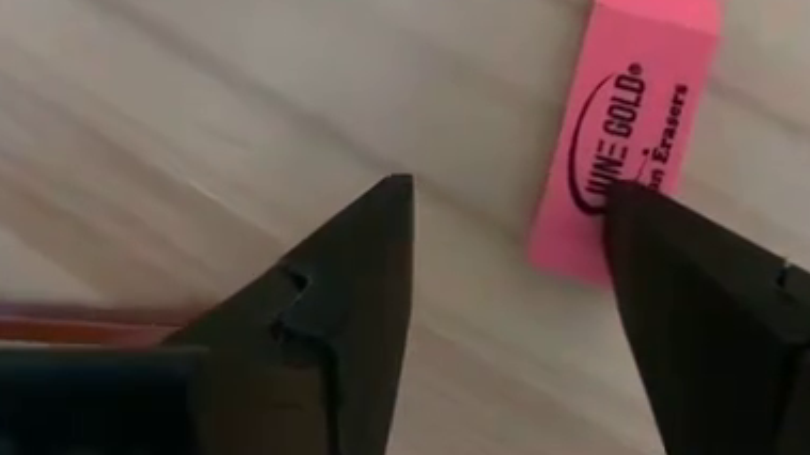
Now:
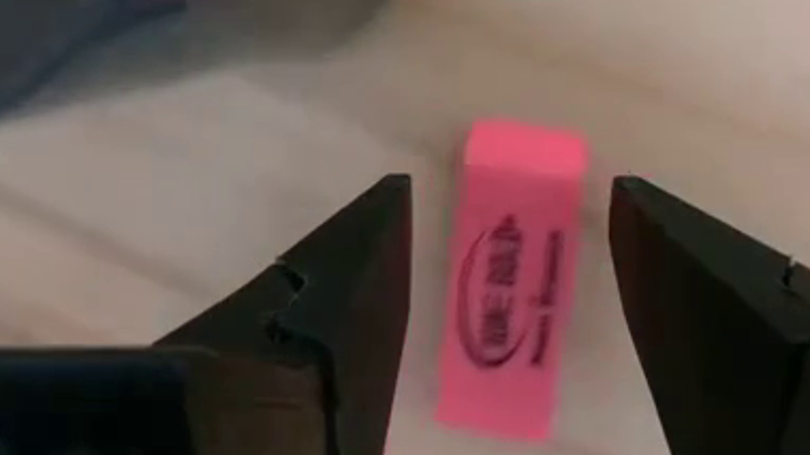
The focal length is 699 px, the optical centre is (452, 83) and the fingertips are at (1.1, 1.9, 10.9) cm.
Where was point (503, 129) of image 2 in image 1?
out of view
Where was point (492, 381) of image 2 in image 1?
[592, 233]
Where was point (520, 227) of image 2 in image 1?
[644, 79]
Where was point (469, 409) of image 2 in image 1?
[564, 257]
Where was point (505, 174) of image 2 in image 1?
[635, 20]
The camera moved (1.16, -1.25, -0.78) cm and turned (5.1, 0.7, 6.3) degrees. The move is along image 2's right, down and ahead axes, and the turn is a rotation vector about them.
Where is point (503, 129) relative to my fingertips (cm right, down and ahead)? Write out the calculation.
Match in image 1: out of view, so can't triangulate
Depth by eye ≈ 11.5 cm
Right of the camera = (x - centre x) · depth / focal length = (503 - 452) · 11.5 / 699 = 0.8 cm
Down from the camera = (y - centre y) · depth / focal length = (129 - 83) · 11.5 / 699 = 0.8 cm
Offset = (right, down, depth) - fingertips = (0.8, 0.8, 11.5) - (1.1, 1.9, 10.9) = (-0.3, -1.1, 0.6) cm
Between the fingers? maybe
